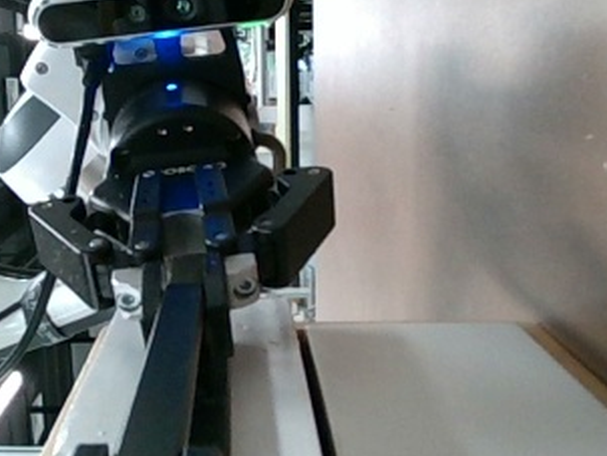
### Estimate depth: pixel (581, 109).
~335 millimeters

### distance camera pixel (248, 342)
~292 millimeters

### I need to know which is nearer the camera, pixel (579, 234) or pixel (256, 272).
pixel (256, 272)

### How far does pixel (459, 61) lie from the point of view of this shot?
~506 millimeters

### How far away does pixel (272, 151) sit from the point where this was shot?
~369 millimeters

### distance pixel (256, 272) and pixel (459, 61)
~289 millimeters

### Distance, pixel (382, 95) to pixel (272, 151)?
~413 millimeters

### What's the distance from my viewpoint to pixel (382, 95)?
~762 millimeters

